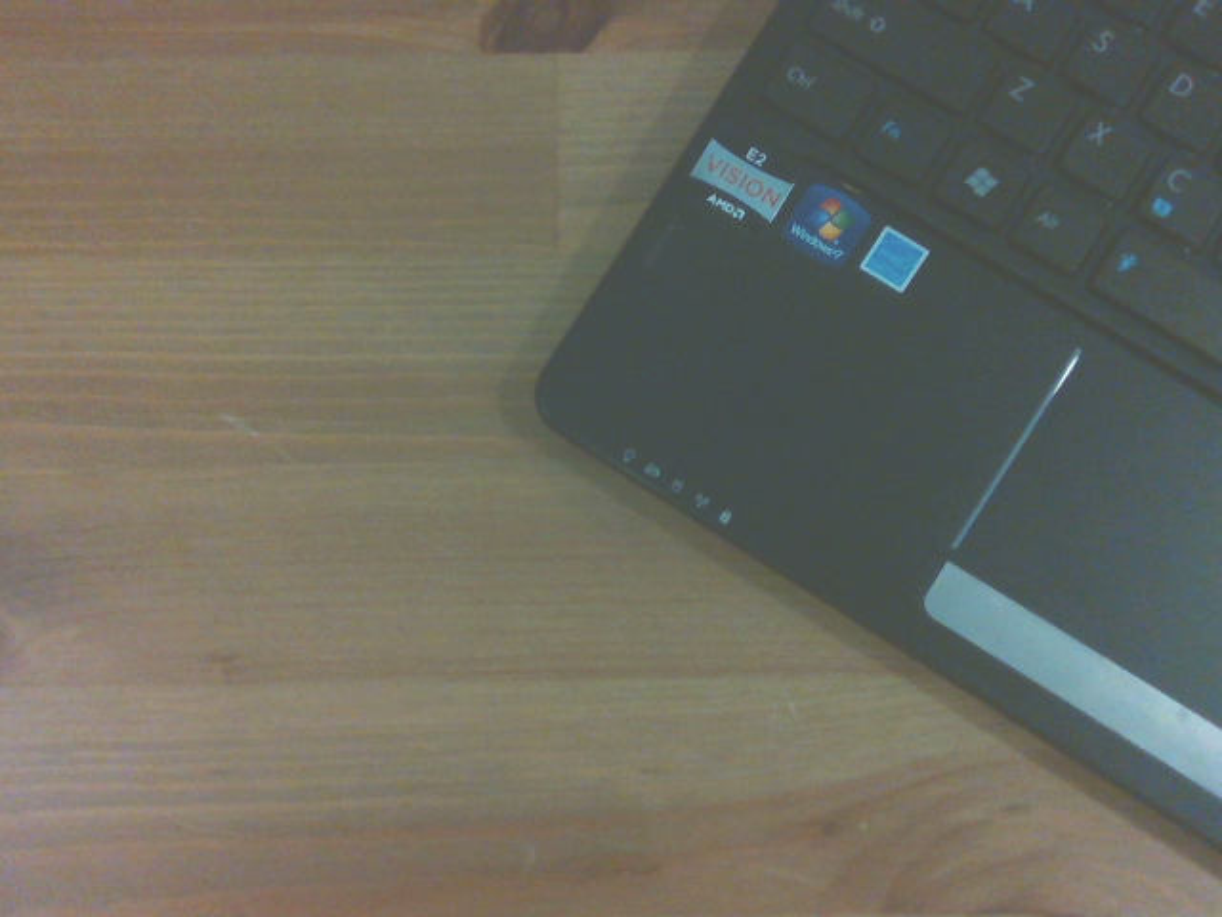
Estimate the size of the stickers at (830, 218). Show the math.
Real span ≈ 1.4 cm
Opposite edges: (808, 251), (847, 194)
Span in pixels = sqrt((847 - 808)^2 + (251 - 194)^2) = 69 px
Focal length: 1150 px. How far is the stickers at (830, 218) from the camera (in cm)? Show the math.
Distance from the camera = focal length * real span / span in pixels = 1150 * 1.4 / 69 = 23.3 cm
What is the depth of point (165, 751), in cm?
23.6
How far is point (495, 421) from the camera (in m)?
0.24
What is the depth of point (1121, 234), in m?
0.23
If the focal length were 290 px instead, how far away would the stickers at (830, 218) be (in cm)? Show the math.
Distance from the camera = focal length * real span / span in pixels = 290 * 1.4 / 69 = 5.9 cm
